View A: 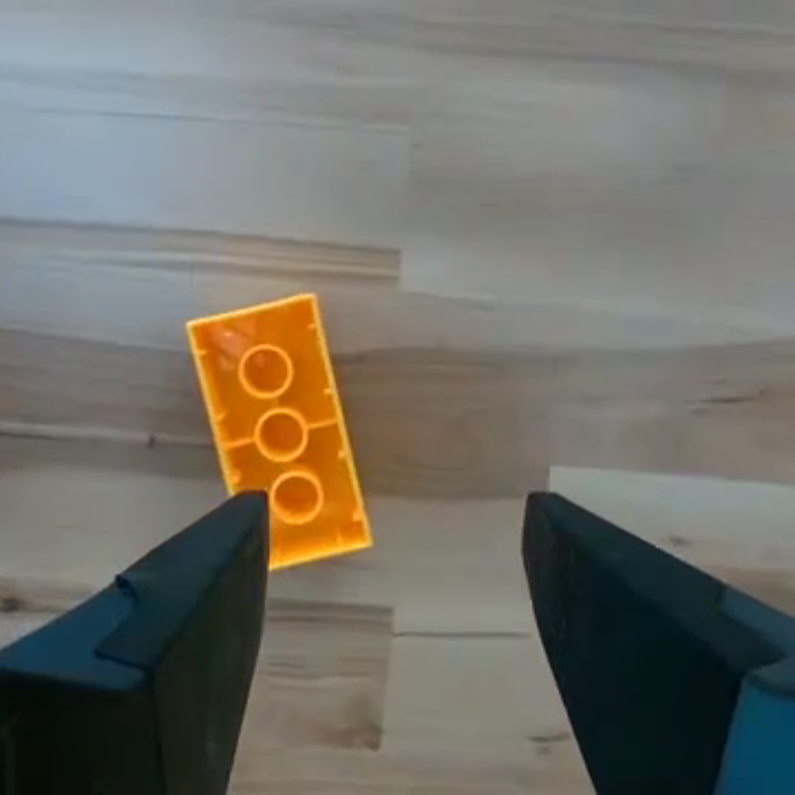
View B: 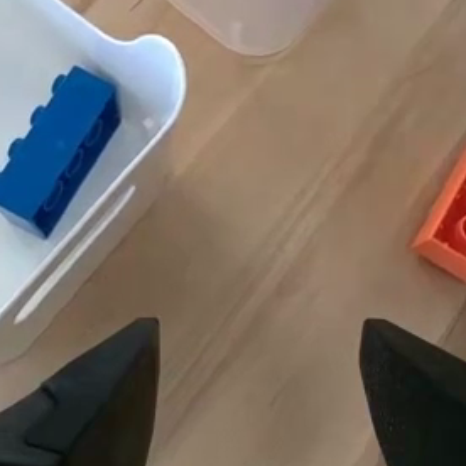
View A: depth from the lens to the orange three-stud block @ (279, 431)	7 inches
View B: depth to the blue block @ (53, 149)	8 inches
